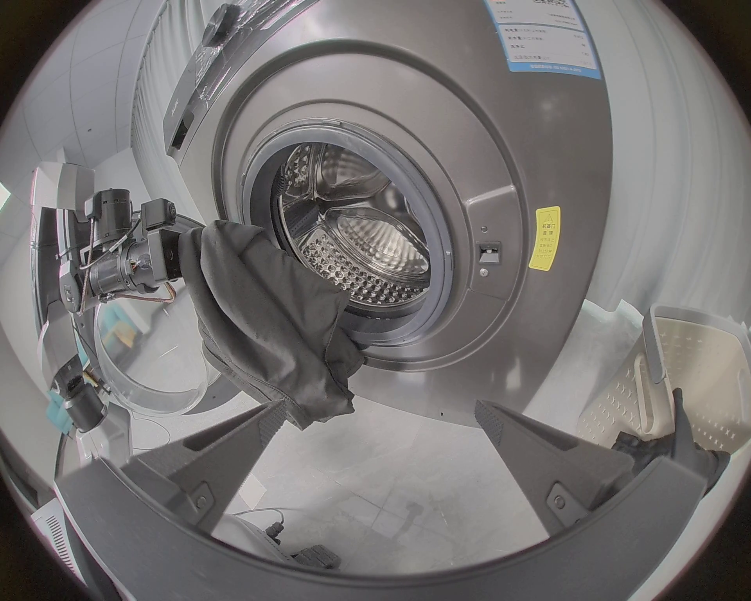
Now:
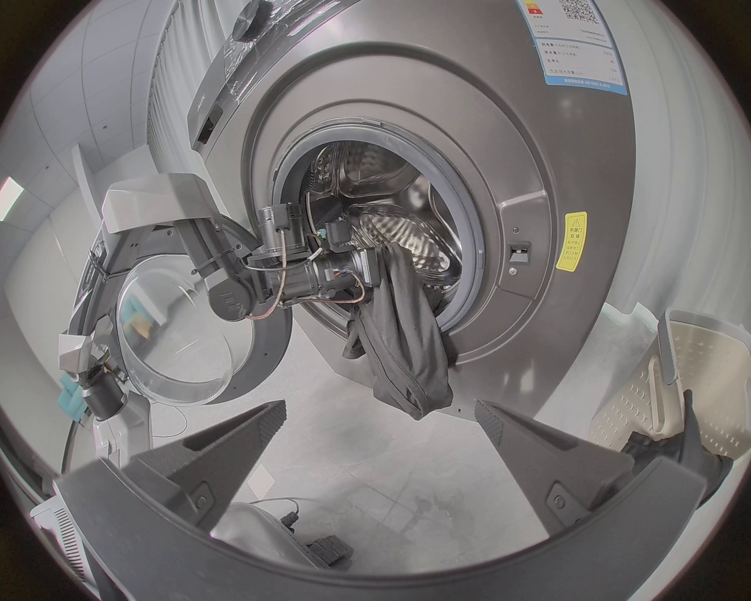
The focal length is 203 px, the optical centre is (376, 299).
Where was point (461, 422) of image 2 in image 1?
[445, 425]
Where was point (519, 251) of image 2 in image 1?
[489, 251]
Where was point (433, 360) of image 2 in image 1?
moved
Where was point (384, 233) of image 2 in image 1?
[363, 236]
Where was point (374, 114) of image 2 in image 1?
[334, 114]
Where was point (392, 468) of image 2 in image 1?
[377, 474]
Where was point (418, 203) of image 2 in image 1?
[393, 205]
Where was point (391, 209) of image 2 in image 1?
[369, 212]
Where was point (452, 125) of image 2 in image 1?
[412, 121]
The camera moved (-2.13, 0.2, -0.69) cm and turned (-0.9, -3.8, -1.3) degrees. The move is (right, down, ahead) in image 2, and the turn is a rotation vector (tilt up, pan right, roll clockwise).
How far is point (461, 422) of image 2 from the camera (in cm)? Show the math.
Same point in image 1: (445, 425)
Lens distortion: too large to triangulate
Estimated depth ≈ 45.5 cm
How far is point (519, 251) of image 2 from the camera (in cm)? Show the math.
Same point in image 1: (489, 251)
Lens distortion: too large to triangulate
Estimated depth ≈ 16.4 cm
